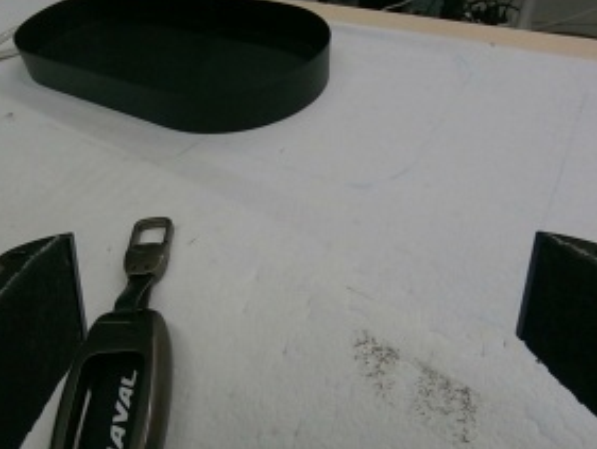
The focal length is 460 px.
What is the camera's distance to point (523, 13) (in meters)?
1.607

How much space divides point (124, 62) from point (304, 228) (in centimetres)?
26.1

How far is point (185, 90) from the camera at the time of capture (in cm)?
34.9

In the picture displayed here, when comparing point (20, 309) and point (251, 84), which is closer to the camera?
point (20, 309)

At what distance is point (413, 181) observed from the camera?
262 millimetres

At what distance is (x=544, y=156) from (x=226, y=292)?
194 mm

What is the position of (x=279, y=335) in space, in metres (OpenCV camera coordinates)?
(-0.008, 0.047, 0.195)

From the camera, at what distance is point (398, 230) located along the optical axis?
0.776ft

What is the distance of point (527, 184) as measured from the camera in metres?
0.257

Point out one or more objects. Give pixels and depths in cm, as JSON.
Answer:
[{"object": "black oval tray", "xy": [171, 50], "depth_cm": 40.3}, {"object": "dark key fob", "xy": [115, 396], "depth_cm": 15.7}]

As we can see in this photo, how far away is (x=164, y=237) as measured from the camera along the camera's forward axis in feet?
0.764

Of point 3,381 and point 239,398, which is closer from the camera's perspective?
point 3,381

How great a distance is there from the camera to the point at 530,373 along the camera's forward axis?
0.594ft

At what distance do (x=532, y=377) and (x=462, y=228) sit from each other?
0.258 ft

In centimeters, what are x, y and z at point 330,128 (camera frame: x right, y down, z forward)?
(2.0, -6.2, 30.3)

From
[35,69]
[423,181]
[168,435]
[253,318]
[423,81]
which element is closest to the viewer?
[168,435]

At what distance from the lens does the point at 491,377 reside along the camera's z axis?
180 millimetres

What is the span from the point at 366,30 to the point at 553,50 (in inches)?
5.59
